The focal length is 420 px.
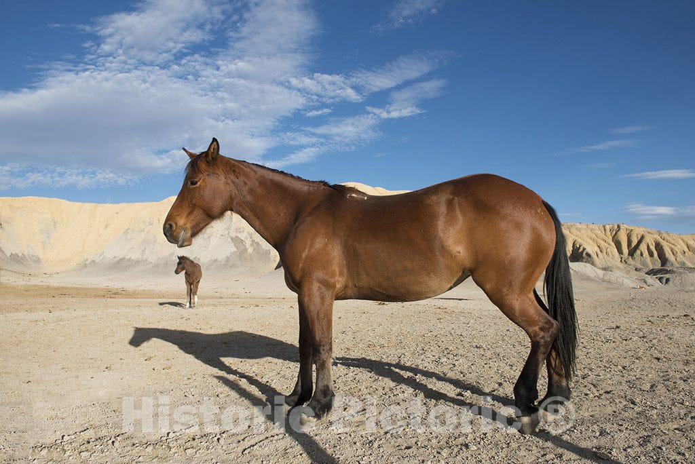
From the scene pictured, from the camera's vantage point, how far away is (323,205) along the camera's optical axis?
4906 millimetres

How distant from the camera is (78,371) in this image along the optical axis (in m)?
6.61

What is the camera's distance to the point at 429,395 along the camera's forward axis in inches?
201

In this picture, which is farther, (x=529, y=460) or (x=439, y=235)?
(x=439, y=235)

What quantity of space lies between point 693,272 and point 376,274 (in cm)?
3774

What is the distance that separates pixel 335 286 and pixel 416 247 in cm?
98

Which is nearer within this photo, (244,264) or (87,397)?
(87,397)

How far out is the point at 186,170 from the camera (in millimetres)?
5242

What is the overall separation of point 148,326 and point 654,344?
10130 millimetres

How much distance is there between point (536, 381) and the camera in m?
4.14

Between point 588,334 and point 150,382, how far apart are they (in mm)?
8209

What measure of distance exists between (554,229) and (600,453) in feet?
6.72

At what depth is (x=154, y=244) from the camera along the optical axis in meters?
45.5

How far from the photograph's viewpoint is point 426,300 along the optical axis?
1845 cm

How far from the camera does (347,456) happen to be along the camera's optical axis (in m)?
3.51

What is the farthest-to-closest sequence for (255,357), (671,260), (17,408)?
(671,260) > (255,357) > (17,408)

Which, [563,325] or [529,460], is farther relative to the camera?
[563,325]

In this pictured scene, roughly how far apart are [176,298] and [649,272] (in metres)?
43.7

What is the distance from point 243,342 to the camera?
8.85 meters

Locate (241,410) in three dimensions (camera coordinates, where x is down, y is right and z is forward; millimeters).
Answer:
(2001, -1193, 4754)

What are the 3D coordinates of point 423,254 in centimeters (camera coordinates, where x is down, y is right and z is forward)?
(23, 77, 425)

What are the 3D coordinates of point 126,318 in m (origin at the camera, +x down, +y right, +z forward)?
(2.08, -5.32, 10.20)

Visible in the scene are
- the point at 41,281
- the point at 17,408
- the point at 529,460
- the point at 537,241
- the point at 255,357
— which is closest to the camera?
the point at 529,460
